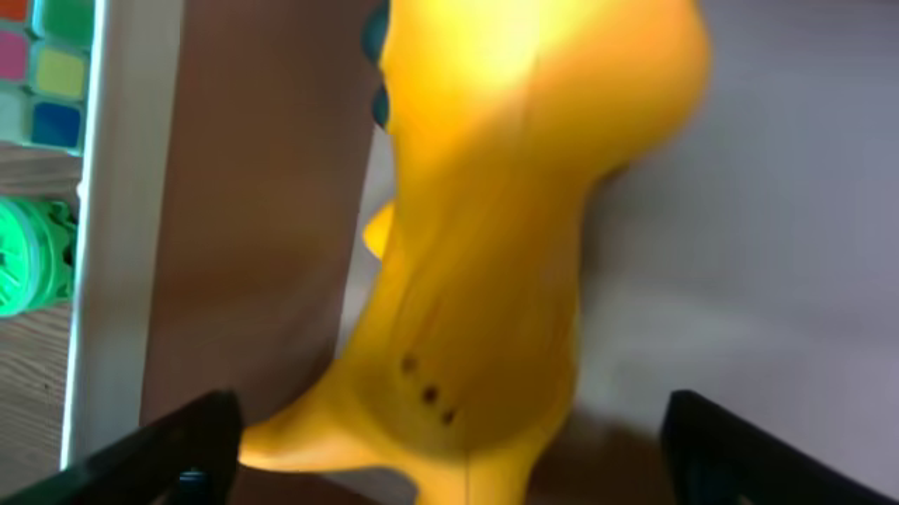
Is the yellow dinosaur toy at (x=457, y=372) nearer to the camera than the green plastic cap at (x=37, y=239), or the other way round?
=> That would be the yellow dinosaur toy.
